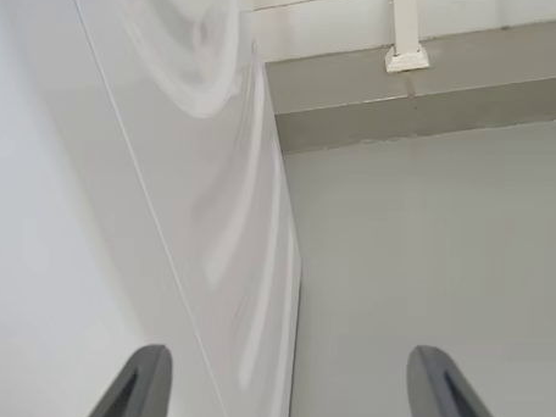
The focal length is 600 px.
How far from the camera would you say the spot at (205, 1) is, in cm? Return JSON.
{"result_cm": 40.9}
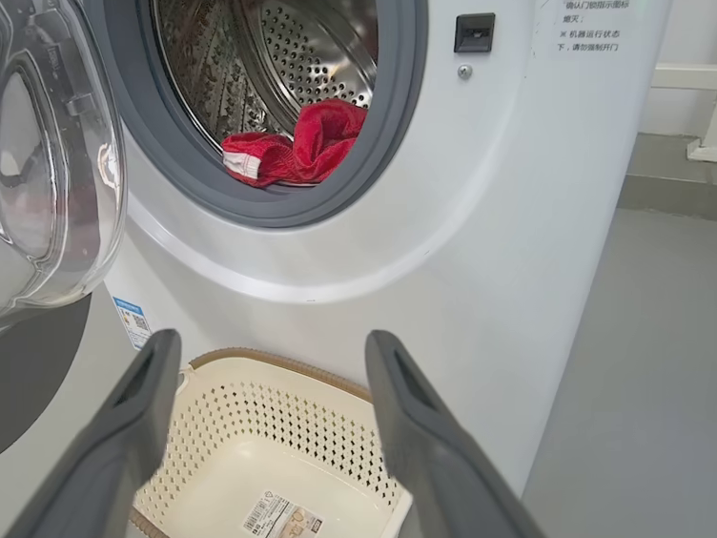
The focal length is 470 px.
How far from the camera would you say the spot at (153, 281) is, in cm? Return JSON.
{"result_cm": 58.8}
